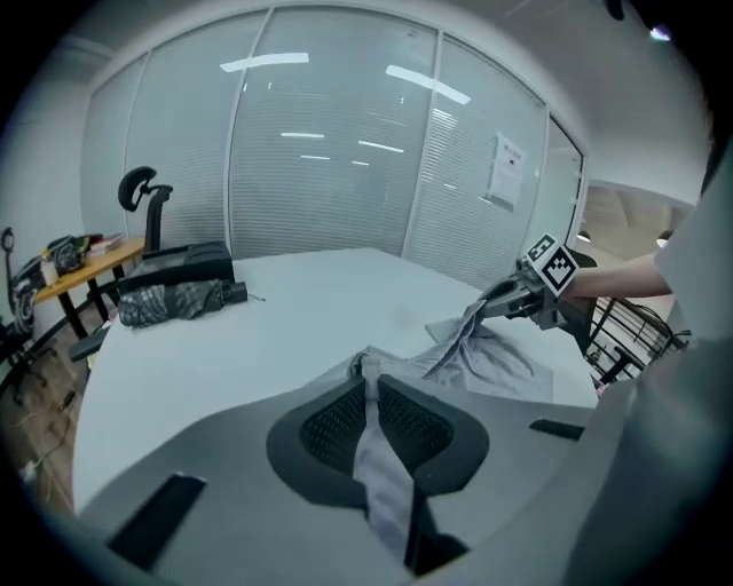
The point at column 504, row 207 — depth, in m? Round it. 1.02 m.
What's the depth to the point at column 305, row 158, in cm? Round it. Somewhere near 75 cm.
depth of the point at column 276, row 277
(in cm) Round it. Maybe 43 cm.
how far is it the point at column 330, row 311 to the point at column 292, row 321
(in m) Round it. About 0.08 m.
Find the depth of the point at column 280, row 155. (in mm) Close to 715 mm.
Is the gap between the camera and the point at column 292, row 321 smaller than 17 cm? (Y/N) N
